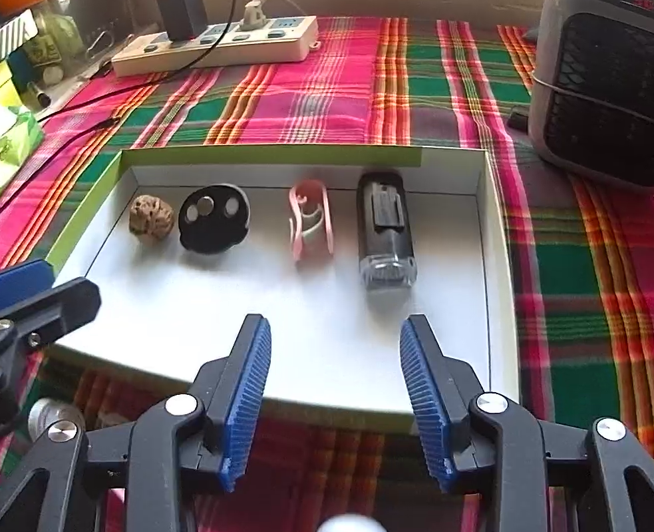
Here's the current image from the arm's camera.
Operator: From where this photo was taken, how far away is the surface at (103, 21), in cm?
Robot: Somewhere near 48.5 centimetres.
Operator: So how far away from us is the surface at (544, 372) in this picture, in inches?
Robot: 6.7 inches.
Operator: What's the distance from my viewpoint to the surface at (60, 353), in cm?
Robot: That's 17.7 centimetres.
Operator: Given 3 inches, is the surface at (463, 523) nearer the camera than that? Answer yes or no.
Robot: No
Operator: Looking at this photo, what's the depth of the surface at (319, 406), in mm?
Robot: It's about 139 millimetres away.
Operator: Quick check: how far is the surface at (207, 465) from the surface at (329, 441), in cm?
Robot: About 10.5 centimetres.
